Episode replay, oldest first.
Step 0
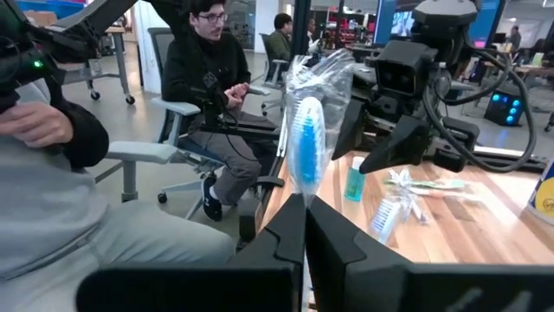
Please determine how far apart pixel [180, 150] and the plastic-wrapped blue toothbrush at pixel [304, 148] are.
Around 163.5 centimeters.
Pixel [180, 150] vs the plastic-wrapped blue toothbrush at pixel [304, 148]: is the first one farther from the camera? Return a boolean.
True
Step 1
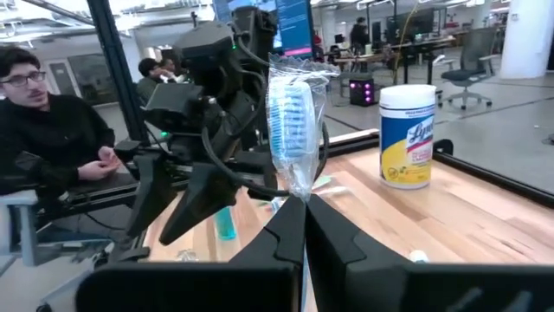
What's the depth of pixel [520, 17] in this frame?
Around 469.2 centimeters.
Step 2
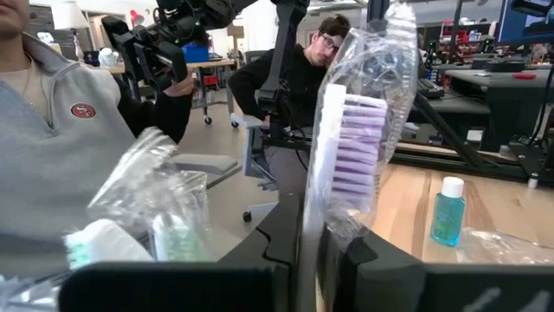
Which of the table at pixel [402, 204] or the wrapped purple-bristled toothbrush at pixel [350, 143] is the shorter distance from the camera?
The wrapped purple-bristled toothbrush.
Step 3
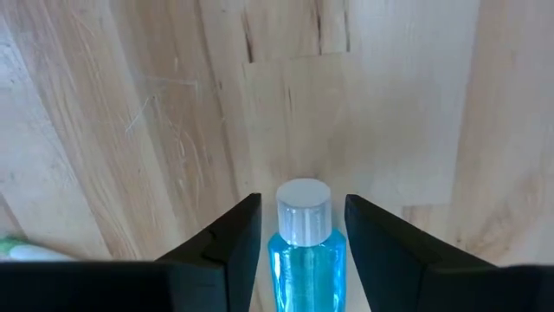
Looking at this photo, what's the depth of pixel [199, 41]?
Around 10.8 centimeters.
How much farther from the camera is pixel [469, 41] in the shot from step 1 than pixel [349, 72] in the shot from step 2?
429.4 centimeters.
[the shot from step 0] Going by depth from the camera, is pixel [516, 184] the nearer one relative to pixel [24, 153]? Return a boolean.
False
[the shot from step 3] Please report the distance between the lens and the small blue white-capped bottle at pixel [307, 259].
Around 11.4 centimeters.
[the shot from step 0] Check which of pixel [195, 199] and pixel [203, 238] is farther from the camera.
Pixel [195, 199].
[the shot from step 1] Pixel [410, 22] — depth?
Around 501.5 centimeters.
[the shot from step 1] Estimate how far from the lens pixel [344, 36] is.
Around 554.6 centimeters.
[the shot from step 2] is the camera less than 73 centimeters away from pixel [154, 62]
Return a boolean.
True
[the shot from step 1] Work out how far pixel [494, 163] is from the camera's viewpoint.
Around 263.0 centimeters.
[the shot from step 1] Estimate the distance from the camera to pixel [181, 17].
Around 465.2 centimeters.
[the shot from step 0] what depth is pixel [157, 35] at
Around 151.6 centimeters.
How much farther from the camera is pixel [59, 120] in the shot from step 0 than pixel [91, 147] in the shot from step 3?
37.1 centimeters.
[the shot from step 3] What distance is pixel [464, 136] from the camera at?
Around 11.4 centimeters.
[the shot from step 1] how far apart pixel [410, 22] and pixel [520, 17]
Around 173.4 centimeters.
